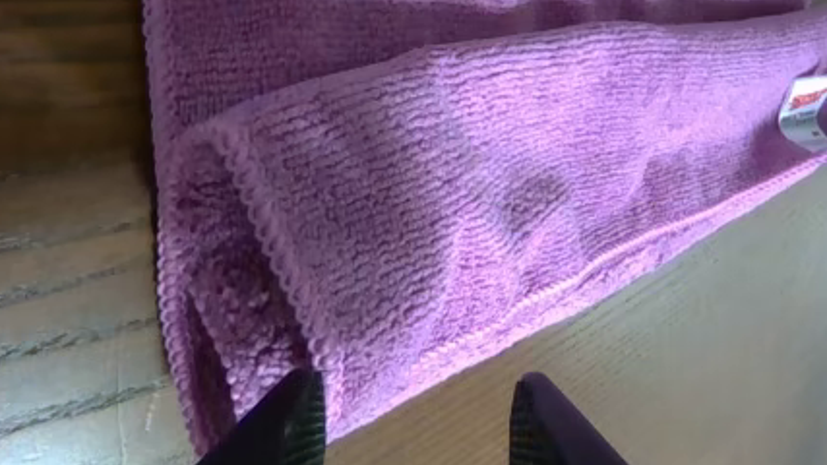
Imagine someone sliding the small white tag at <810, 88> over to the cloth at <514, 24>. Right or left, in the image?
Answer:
left
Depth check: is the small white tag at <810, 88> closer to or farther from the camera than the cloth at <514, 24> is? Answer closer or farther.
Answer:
farther
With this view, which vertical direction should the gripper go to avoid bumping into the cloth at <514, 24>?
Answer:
down
